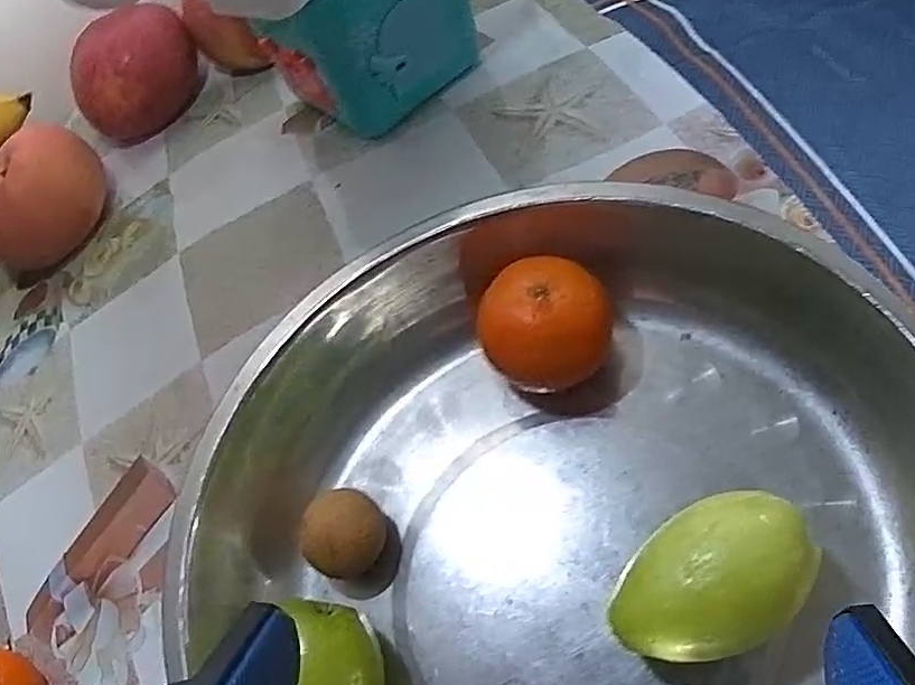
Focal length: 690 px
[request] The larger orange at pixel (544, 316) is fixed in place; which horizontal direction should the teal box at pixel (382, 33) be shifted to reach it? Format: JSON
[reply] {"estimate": "right"}
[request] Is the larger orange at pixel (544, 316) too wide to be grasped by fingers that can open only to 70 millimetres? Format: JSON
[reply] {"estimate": false}
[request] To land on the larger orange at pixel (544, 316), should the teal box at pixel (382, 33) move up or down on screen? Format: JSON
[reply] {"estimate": "down"}
